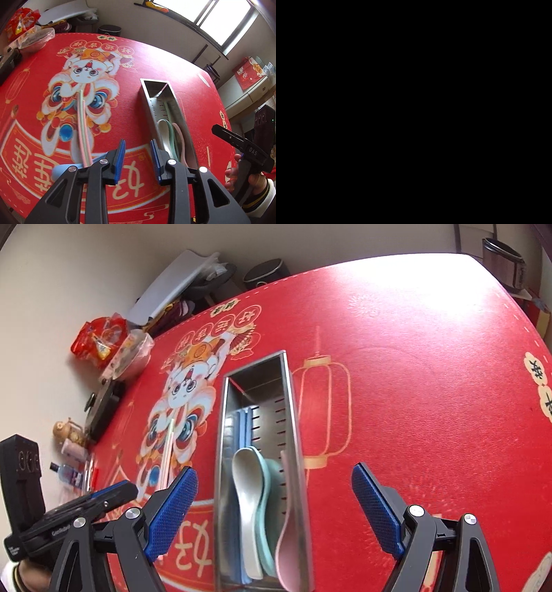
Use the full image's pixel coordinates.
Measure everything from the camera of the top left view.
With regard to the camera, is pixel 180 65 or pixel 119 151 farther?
pixel 180 65

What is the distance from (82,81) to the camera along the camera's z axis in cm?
25.8

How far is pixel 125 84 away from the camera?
0.984 feet

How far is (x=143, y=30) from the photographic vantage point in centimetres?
92.6

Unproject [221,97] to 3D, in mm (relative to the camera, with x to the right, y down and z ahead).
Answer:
(1507, -313, 1453)

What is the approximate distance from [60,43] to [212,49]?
1.70 m

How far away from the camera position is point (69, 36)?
0.34 metres

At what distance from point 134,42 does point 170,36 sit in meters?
0.87

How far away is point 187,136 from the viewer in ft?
0.80

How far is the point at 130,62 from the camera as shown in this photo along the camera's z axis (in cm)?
35.9

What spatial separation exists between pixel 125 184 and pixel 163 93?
0.28 m

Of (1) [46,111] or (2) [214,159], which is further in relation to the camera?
(2) [214,159]

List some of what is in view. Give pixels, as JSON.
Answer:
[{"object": "plastic-wrapped bowl", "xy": [36, 40]}, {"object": "red snack bag", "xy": [20, 18]}, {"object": "blue spoon", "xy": [63, 170]}]

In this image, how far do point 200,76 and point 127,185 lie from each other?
0.65 meters

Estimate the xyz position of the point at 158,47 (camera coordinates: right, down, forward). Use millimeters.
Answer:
(272, -846, 1126)

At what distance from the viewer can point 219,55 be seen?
104.7cm

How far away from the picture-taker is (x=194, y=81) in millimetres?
459

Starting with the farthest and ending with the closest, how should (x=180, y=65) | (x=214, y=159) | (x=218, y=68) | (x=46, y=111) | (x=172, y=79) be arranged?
(x=218, y=68), (x=180, y=65), (x=172, y=79), (x=214, y=159), (x=46, y=111)
